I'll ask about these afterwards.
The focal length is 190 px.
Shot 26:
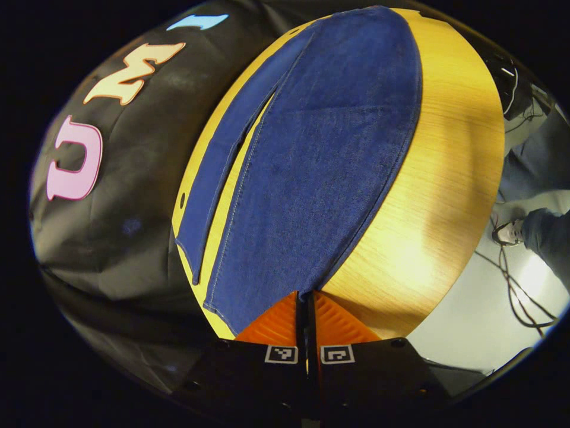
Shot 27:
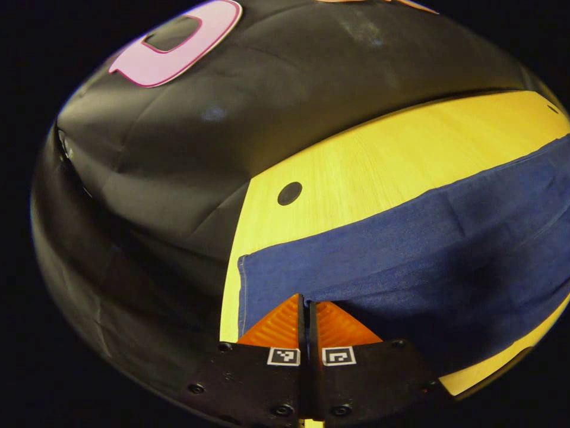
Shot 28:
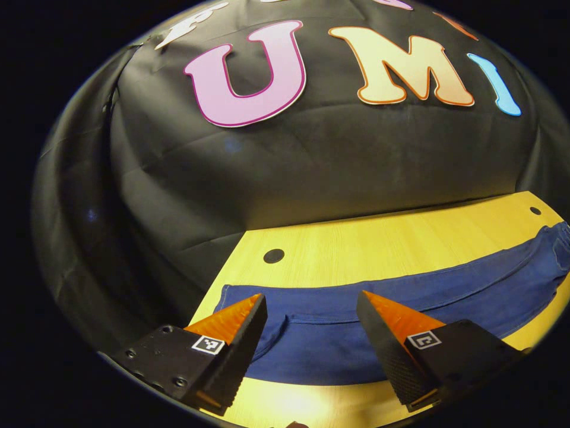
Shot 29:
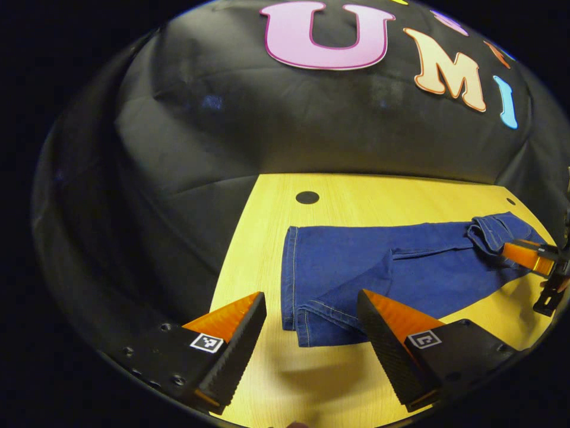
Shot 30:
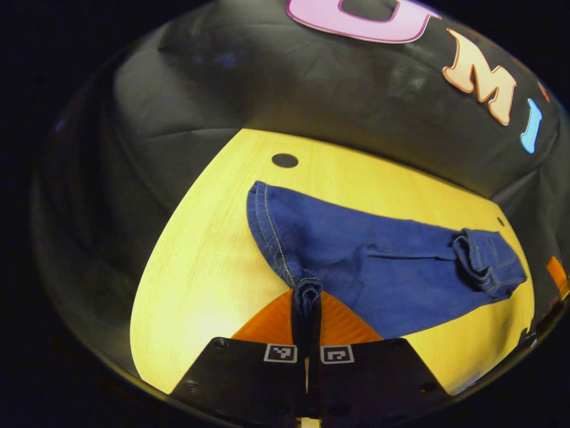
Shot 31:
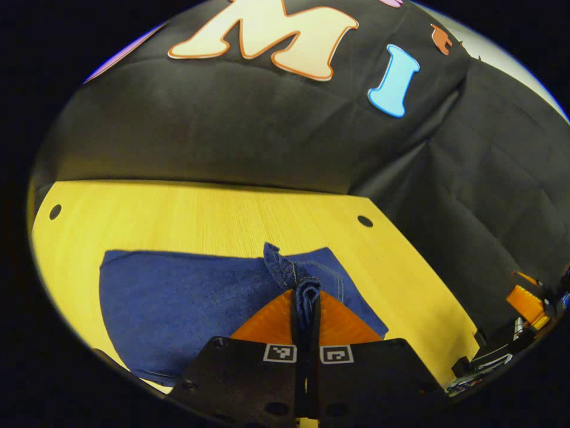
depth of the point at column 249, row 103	30.6 centimetres
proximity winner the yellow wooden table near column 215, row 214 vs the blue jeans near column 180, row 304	the blue jeans
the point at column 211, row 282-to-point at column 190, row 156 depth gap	13.9 centimetres
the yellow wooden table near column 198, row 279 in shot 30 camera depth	19.5 centimetres
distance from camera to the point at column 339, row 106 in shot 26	14.9 centimetres
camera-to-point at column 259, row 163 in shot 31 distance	43.5 centimetres
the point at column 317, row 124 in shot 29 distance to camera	41.2 centimetres
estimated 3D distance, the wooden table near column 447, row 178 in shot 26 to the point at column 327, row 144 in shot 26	10.4 centimetres
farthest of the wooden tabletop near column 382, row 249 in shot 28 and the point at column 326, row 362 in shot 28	the wooden tabletop near column 382, row 249 in shot 28
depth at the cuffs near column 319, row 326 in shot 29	18.8 centimetres
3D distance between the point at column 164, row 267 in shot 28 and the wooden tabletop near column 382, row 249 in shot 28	76.5 centimetres
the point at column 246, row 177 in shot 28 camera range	48.9 centimetres
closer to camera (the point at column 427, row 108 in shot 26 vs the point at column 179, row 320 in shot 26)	the point at column 427, row 108 in shot 26
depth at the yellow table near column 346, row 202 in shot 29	43.1 centimetres
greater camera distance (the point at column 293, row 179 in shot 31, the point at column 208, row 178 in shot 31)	the point at column 293, row 179 in shot 31
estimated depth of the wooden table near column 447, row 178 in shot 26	8.1 centimetres
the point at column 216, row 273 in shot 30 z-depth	20.4 centimetres
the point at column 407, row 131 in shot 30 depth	36.0 centimetres
